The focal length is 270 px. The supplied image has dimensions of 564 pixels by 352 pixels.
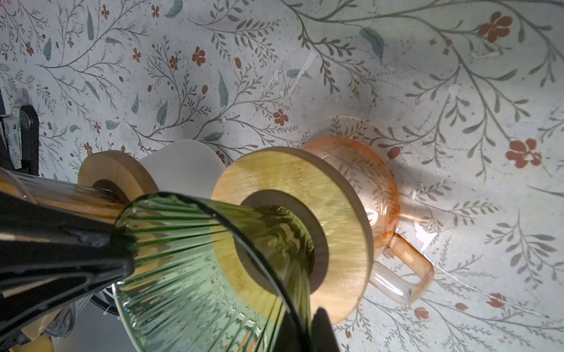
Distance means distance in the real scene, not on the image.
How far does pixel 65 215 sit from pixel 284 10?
19.3 centimetres

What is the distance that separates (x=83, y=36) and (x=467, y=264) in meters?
0.475

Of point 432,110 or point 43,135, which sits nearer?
point 432,110

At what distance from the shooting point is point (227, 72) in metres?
0.259

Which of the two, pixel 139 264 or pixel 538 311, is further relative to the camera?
pixel 538 311

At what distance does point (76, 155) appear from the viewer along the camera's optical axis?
0.440 m

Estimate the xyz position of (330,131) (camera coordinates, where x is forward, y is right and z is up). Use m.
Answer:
(0.220, 0.041, 0.035)

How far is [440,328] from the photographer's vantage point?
0.214 meters

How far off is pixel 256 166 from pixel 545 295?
0.703 ft

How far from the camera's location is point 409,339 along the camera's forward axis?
0.757ft

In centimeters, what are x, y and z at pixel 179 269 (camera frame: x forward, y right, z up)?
(13.7, -4.9, -4.2)

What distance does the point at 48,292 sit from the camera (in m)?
0.113

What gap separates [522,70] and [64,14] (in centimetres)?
48.8

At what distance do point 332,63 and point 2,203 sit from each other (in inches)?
7.61

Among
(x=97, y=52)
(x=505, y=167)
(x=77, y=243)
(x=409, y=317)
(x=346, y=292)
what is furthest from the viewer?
(x=97, y=52)

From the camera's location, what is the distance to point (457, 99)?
16.8 centimetres

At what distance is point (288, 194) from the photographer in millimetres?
136

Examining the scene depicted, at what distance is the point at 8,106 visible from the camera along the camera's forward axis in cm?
51.1

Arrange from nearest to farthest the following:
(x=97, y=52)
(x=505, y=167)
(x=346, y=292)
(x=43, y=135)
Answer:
(x=346, y=292), (x=505, y=167), (x=97, y=52), (x=43, y=135)

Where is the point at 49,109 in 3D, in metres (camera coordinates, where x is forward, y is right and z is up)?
(0.443, -0.350, 0.096)

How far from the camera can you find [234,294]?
0.151 m

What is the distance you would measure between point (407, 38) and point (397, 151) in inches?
2.93

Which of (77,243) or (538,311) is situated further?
(538,311)
